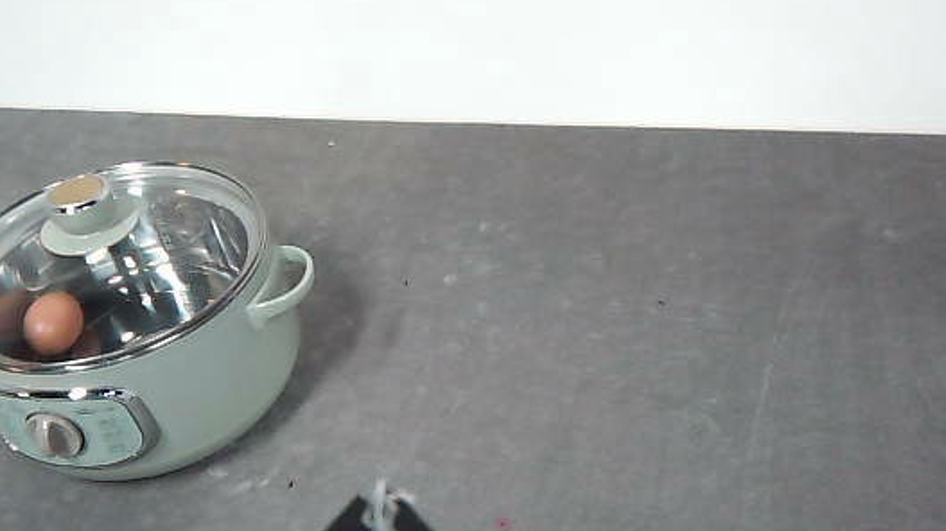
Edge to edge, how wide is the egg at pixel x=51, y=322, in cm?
Around 5.0 cm

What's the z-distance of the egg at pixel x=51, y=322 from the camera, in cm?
Around 62.8 cm

